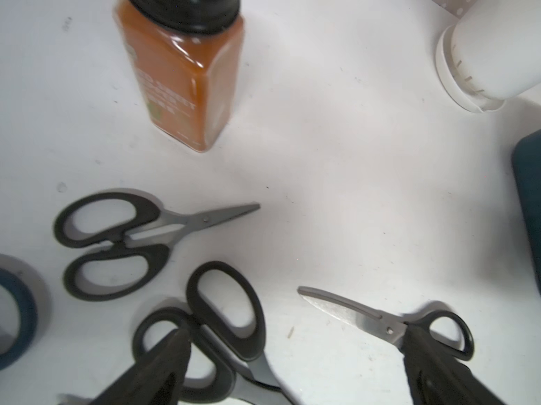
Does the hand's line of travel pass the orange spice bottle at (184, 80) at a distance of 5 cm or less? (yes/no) no
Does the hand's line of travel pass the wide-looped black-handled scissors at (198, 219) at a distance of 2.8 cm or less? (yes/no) no
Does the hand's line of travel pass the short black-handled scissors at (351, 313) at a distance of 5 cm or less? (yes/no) no
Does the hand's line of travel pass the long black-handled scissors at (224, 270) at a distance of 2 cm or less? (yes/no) no
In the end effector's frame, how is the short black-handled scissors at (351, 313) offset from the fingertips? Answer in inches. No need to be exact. 2 in to the right; 3 in down; 3 in forward
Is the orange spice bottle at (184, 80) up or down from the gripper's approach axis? up
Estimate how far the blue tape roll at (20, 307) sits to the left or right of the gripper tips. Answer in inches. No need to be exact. 6 in to the left
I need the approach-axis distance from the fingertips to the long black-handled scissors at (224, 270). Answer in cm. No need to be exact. 6 cm
